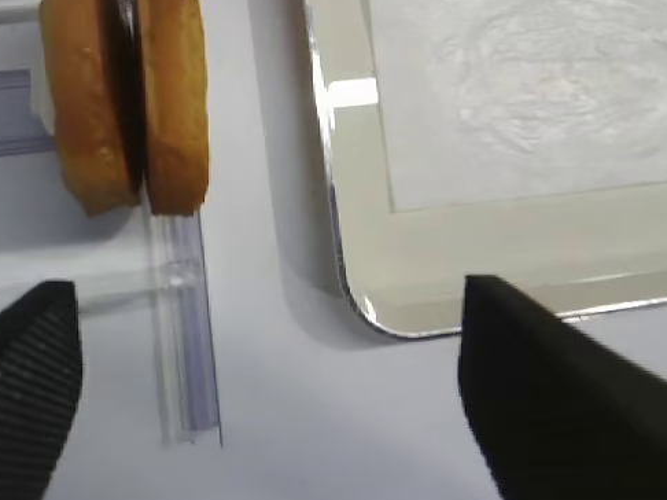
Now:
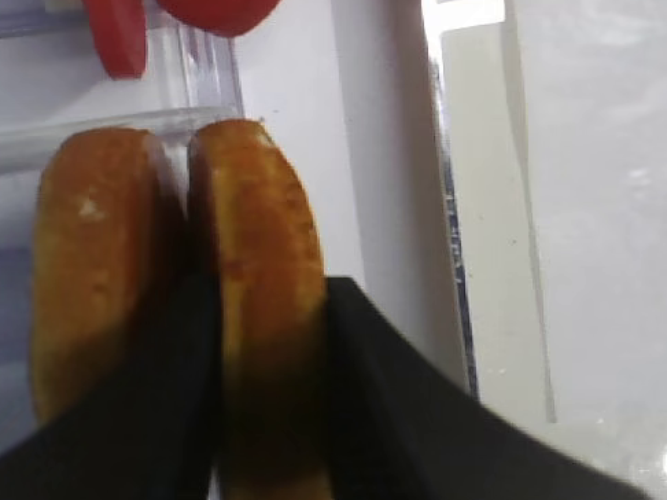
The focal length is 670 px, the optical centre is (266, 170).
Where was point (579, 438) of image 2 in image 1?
[412, 223]
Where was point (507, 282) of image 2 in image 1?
[359, 110]
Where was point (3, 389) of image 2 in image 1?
out of view
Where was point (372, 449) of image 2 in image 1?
on the gripper
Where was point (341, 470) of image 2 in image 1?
on the gripper
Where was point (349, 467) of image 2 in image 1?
on the gripper
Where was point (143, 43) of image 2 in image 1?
out of view
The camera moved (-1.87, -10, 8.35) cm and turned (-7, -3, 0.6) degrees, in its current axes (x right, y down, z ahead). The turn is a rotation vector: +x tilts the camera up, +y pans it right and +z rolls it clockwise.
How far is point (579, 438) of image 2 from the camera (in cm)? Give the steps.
Match in image 1: (412, 223)
Lens distortion: small
Without the rotation = (412, 223) rotated by (7, 3, -0.6) degrees = (449, 139)
Parallax in y = 139 - 438 = -299 px
Pixels from centre = 139 - 170 = -31 px
Depth = (focal length · move down - pixels from centre · move ahead) / parallax = (670 · (-10) - (-31) · 8.35) / (-299) = (-6700 - (-258.85)) / (-299) = -6441.15 / (-299) = 21.5 cm
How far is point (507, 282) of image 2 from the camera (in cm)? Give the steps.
Match in image 1: (359, 110)
Lens distortion: small
Without the rotation = (359, 110) rotated by (7, 3, -0.6) degrees = (396, 24)
Parallax in y = 24 - 282 = -258 px
Pixels from centre = 24 - 170 = -146 px
Depth = (focal length · move down - pixels from centre · move ahead) / parallax = (670 · (-10) - (-146) · 8.35) / (-258) = (-6700 - (-1219.1)) / (-258) = -5480.9 / (-258) = 21.2 cm
